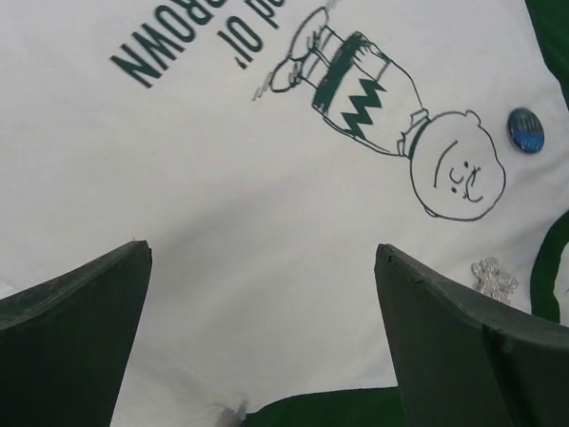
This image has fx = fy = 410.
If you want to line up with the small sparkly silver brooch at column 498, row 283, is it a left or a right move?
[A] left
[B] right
B

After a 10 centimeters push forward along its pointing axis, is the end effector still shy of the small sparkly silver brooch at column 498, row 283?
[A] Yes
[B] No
B

